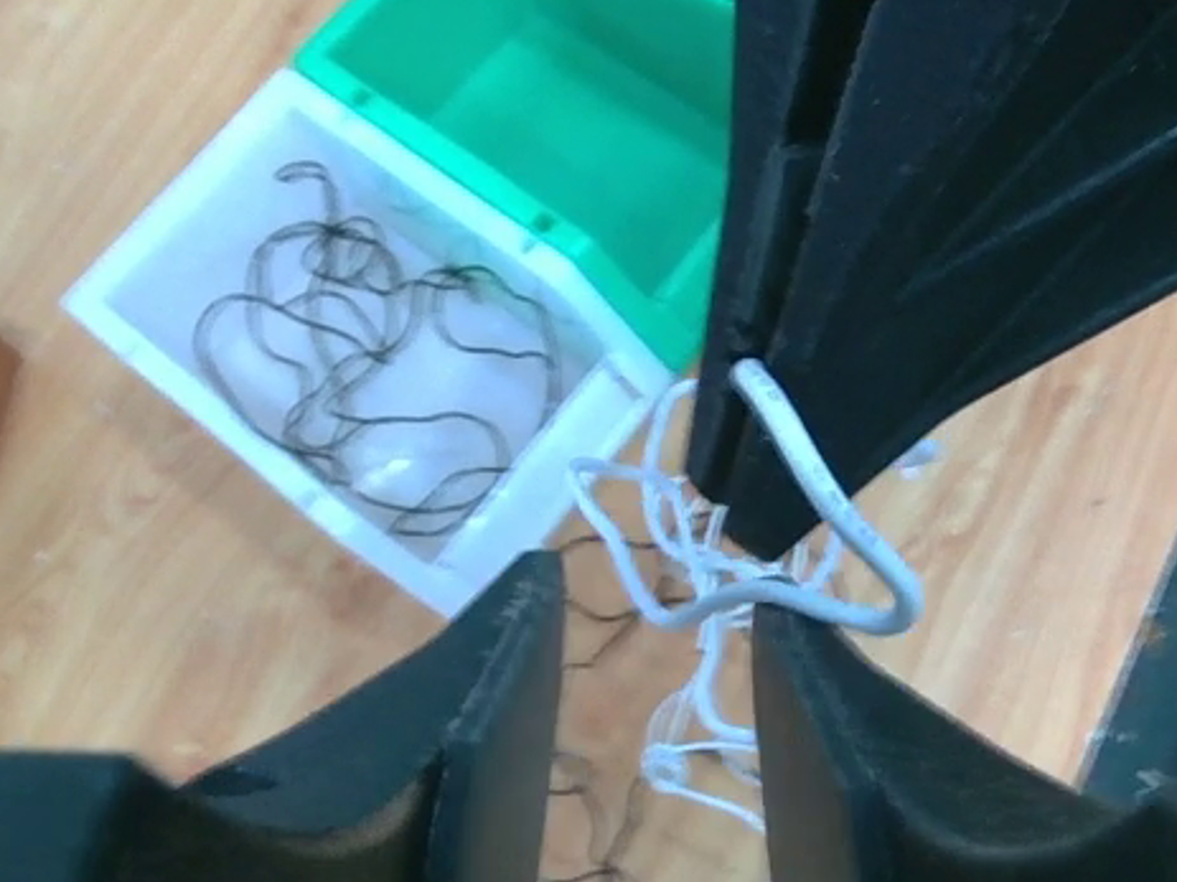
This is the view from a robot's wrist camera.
Tell me how wide the white bin at pixel (130, 311) is. No need to be exact. Around 118 millimetres across.
I'd like the distance from the camera to the white bin at pixel (130, 311). No need to be exact. Approximately 399 millimetres.
How long is the white bin at pixel (130, 311), as best you can tell? No need to be exact. Somewhere around 185 millimetres.
